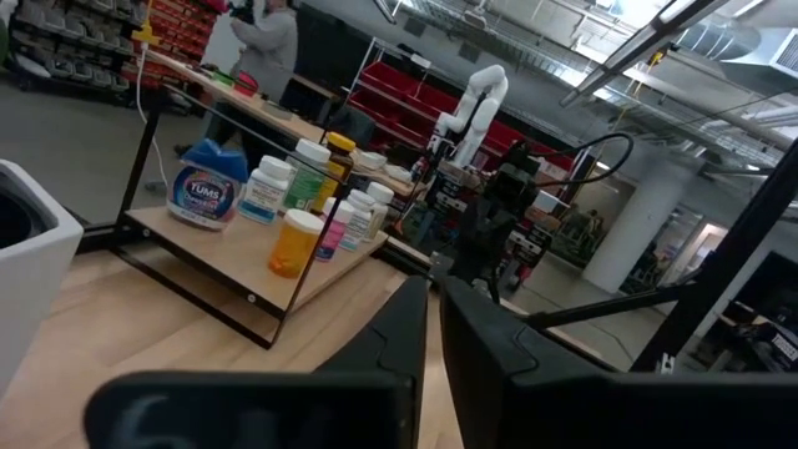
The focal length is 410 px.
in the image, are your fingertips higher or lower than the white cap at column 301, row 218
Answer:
lower
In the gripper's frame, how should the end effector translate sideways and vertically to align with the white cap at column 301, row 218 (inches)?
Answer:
4.6 inches left / 3.2 inches down
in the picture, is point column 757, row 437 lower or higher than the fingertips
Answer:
lower
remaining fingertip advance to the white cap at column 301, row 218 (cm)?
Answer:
about 30.7 centimeters
